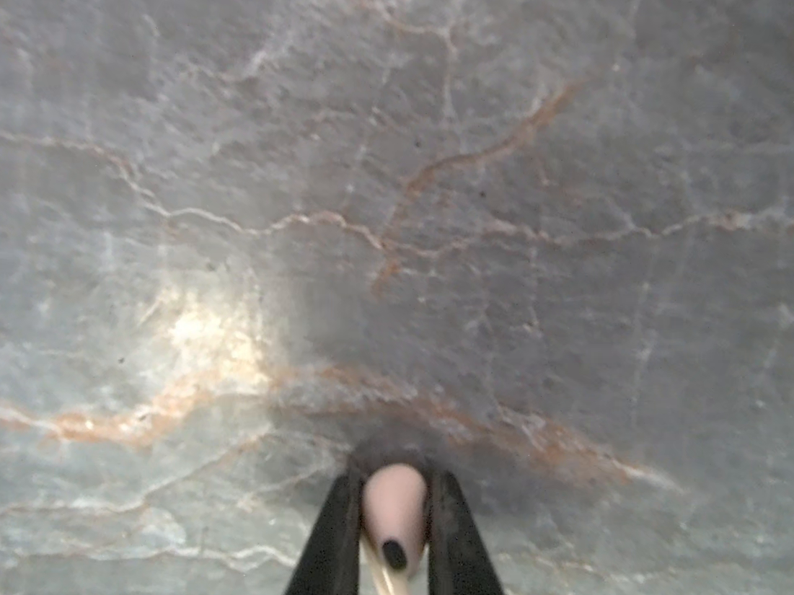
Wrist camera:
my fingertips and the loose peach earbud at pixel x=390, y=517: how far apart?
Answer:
0.7 cm
